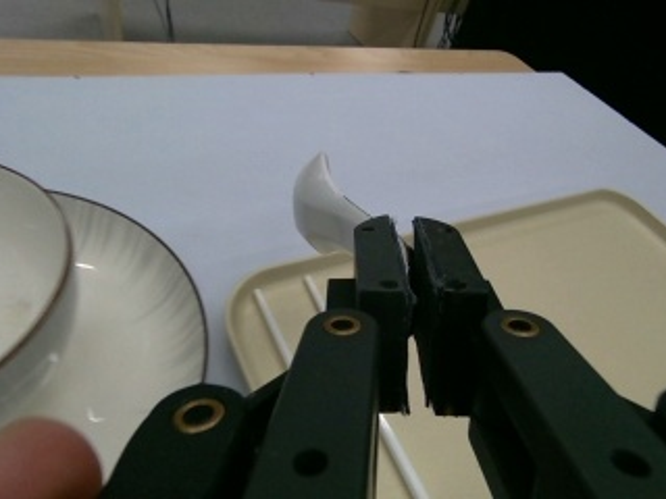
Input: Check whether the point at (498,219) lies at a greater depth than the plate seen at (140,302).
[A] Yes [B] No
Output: [A] Yes
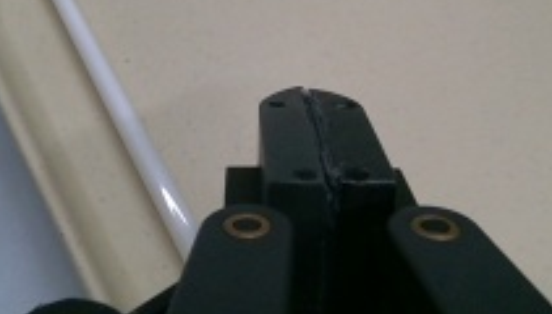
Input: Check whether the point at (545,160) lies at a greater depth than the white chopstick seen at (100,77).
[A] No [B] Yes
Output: [B] Yes
